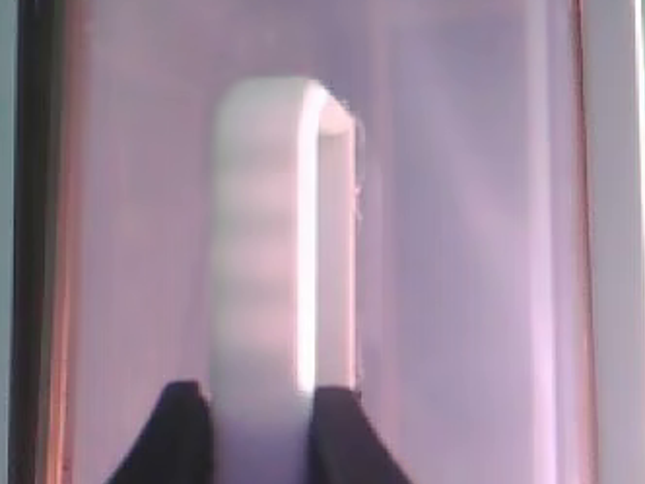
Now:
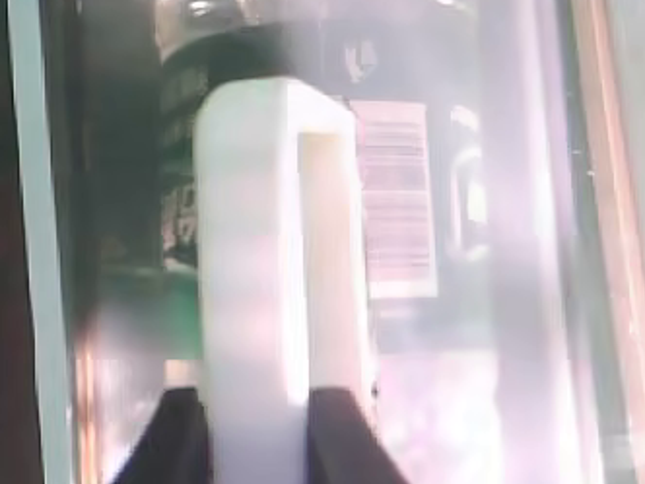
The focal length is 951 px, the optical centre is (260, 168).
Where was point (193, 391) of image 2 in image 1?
on the gripper
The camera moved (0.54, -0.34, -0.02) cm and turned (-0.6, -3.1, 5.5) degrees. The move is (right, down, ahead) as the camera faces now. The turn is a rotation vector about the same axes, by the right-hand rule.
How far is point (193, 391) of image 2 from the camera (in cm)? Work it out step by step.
Same point in image 1: it moves with the camera, so can't triangulate
Estimated depth: about 11.1 cm
